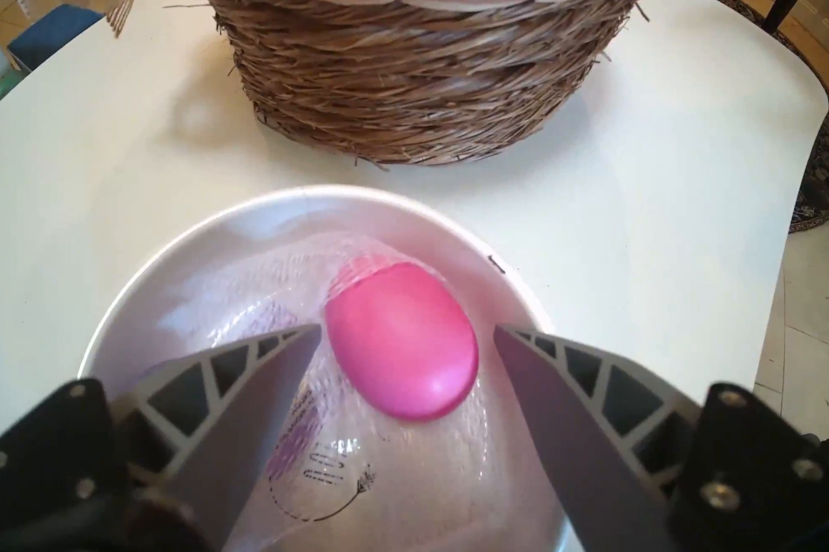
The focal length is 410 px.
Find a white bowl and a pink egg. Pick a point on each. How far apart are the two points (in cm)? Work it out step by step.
White bowl: pixel (148, 282), depth ≈ 12.1 cm
Pink egg: pixel (403, 355), depth ≈ 11.7 cm
Gap across the image ≈ 8.3 cm
Depth gap = 12.1 - 11.7 = 0.4 cm
Total distance = √(gap across the image² + depth gap²) = √(8.3² + 0.4²) = 8.3 cm
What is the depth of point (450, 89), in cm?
14.7
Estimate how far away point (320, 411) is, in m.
0.13
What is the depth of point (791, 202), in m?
0.20
